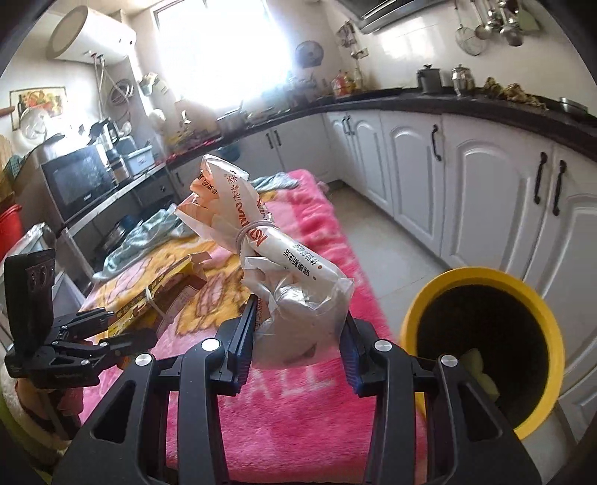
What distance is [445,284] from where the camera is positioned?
0.911ft

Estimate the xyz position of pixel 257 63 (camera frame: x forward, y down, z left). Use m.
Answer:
(1.673, -1.756, 0.379)

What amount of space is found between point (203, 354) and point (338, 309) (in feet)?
0.184

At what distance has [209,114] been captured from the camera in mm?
1797

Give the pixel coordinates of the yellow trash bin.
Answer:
(484,350)

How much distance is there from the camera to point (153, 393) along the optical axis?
5.3 cm

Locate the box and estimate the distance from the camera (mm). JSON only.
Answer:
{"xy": [164, 291], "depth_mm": 164}

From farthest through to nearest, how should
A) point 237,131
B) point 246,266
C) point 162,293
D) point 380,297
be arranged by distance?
point 237,131 > point 380,297 > point 162,293 > point 246,266

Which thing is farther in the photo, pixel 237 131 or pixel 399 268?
pixel 237 131

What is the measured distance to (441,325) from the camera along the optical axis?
1.002ft

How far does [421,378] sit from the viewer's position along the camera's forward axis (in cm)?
6.3

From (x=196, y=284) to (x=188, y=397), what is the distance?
0.141 m

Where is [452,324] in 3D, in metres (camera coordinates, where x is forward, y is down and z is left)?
(0.311, 0.135, -0.269)

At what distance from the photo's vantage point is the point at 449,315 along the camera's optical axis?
0.981 feet

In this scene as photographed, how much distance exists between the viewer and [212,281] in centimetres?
39.0

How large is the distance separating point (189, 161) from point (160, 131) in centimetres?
62.7

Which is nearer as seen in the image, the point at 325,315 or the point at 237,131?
the point at 325,315

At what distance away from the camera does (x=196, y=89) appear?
1.667 meters

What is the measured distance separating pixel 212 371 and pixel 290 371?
175 mm
